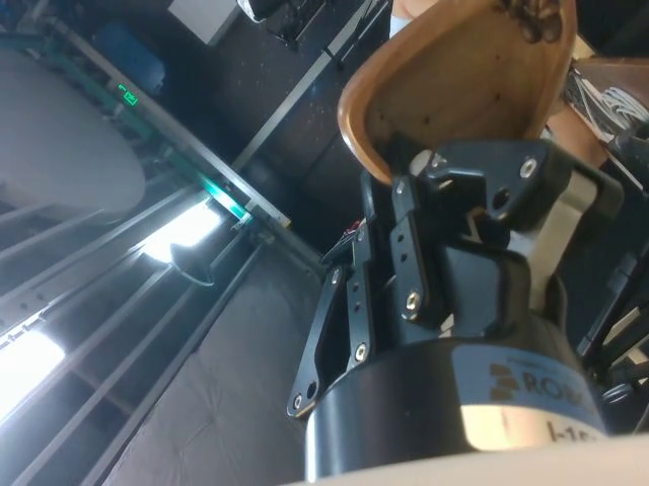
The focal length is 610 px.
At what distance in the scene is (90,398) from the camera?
2.206m

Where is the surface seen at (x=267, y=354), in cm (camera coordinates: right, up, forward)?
(-29.3, -49.2, 299.1)

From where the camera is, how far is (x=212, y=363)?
269.1cm

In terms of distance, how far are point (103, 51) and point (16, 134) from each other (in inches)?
43.20

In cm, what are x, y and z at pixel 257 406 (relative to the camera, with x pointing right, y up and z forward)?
(-30.6, -66.5, 268.2)

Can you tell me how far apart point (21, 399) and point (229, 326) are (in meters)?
1.115

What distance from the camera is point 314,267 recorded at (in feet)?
12.703

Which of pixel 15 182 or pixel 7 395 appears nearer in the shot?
pixel 7 395

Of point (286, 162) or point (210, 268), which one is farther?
point (286, 162)

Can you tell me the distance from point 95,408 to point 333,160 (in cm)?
219.8

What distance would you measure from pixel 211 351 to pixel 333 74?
1.893 meters

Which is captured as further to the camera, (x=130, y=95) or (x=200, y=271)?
(x=130, y=95)

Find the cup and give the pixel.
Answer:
(462, 76)

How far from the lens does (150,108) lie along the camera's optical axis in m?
3.727

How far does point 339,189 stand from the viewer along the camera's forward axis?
3917 mm

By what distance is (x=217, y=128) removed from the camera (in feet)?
12.894

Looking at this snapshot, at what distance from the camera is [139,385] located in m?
2.405

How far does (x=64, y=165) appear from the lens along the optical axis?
2.921 metres
